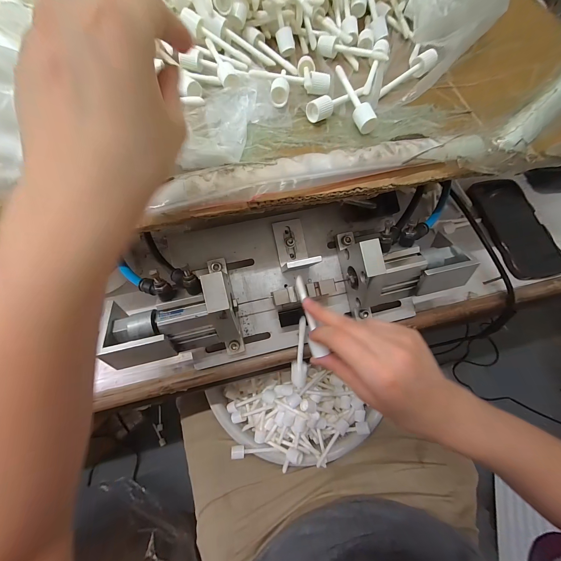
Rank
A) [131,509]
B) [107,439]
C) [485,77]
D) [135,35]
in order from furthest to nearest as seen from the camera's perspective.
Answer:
[107,439] > [131,509] > [485,77] > [135,35]

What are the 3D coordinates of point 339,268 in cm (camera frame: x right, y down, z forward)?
(7.3, -1.5, 30.8)

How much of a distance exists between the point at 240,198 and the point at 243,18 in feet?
0.750

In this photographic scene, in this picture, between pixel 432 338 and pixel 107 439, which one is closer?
pixel 432 338

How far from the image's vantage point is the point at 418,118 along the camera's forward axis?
0.254 metres

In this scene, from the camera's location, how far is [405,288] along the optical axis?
275 millimetres

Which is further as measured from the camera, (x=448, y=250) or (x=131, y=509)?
(x=131, y=509)

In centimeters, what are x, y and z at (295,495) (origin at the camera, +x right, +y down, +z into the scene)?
(2.2, 31.7, 36.7)

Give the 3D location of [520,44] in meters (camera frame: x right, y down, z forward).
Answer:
(0.287, -0.282, 0.297)

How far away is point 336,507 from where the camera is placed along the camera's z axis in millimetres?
322

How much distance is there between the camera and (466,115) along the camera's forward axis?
25.5 centimetres

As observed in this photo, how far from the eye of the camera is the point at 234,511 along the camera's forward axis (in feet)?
1.157

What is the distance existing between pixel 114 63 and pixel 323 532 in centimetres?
44.3

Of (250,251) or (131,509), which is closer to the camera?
(250,251)

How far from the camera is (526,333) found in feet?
3.355

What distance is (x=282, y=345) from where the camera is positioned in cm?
30.0

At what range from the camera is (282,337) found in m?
0.300

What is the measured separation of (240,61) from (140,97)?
0.235 metres

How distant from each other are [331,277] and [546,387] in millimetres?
1319

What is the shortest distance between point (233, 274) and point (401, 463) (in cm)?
37.9

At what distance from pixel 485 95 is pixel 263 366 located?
390 millimetres

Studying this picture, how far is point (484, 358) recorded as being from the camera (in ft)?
3.578

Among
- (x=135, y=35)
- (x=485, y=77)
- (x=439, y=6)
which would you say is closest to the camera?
(x=135, y=35)
